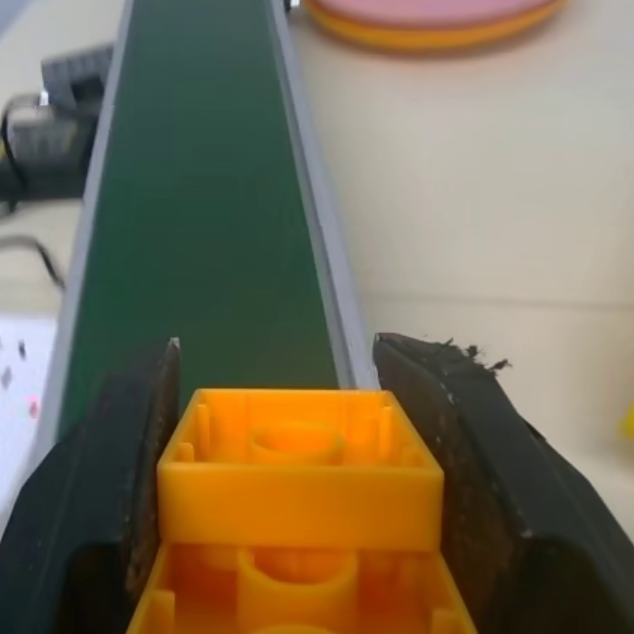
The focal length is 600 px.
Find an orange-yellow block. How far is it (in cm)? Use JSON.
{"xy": [332, 470], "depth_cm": 6.8}
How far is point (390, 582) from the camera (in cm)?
7.1
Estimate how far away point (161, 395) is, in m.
0.079
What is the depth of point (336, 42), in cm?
45.8
